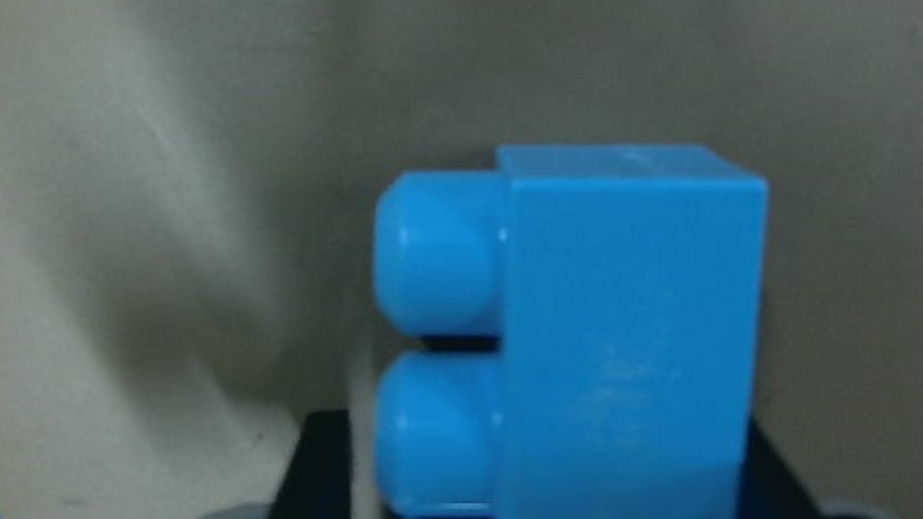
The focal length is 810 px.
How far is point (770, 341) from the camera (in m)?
0.162
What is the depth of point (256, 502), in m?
0.159
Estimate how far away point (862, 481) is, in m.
0.170
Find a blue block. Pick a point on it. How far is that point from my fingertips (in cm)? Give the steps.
Where the fingertips would meet: pixel (534, 440), depth ≈ 16.0 cm
Blue block: pixel (589, 442), depth ≈ 12.4 cm
Ahead = object depth − fingertip depth = 12.4 − 16.0 = -3.6 cm
Right of the fingertips ≈ 0.6 cm
Down from the fingertips ≈ -1.2 cm
Straight-line distance = √(ahead² + right² + down²) = √((-3.6)² + 0.6² + (-1.2)²) = 3.8 cm
